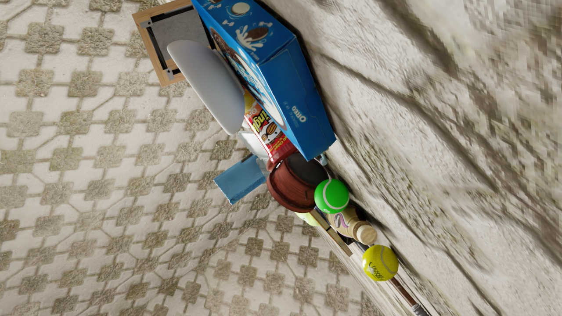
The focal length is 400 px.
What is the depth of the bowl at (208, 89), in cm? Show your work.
Edges: (174, 41), (238, 130)
Physical span ≈ 18.3 cm
Span in the image = √((238 − 174)² + (130 − 41)²) = 110 px
Distance = focal length × physical span ÷ span in the image = 400 × 18.3 ÷ 110 = 66.5 cm
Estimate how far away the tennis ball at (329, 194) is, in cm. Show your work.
Edges: (314, 196), (349, 196)
Physical span ≈ 6.6 cm
Span in the image = 349 − 314 = 35 px
Distance = focal length × physical span ÷ span in the image = 400 × 6.6 ÷ 35 = 75.4 cm
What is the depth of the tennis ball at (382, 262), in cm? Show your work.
Edges: (361, 262), (398, 262)
Physical span ≈ 6.8 cm
Span in the image = 398 − 361 = 37 px
Distance = focal length × physical span ÷ span in the image = 400 × 6.8 ÷ 37 = 73.5 cm
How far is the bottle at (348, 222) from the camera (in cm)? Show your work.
Edges: (325, 214), (376, 239)
Physical span ≈ 10.8 cm
Span in the image = √((376 − 325)² + (239 − 214)²) = 57 px
Distance = focal length × physical span ÷ span in the image = 400 × 10.8 ÷ 57 = 75.8 cm
